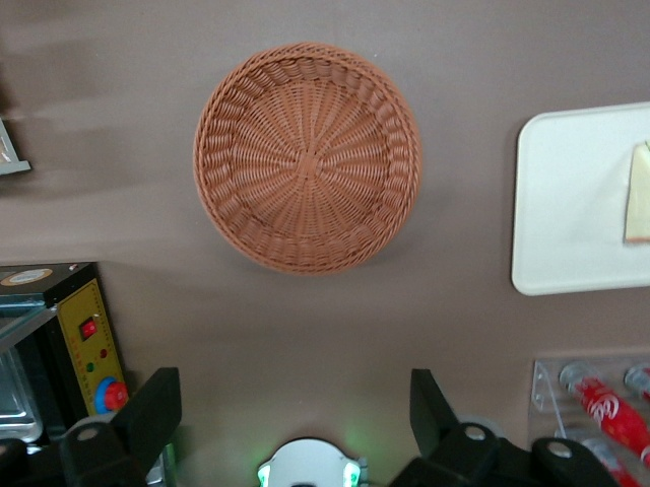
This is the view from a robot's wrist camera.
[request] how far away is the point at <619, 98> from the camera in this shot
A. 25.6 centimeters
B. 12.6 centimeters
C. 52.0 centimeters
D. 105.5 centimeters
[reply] C
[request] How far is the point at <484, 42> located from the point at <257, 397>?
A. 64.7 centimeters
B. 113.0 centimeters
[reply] A
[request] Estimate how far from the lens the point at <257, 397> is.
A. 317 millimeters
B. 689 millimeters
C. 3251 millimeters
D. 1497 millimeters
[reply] B
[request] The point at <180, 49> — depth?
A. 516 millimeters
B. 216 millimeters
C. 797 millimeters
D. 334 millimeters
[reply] A
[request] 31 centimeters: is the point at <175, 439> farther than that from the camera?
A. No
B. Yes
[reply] B
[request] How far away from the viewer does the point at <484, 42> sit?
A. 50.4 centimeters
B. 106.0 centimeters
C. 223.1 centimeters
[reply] A
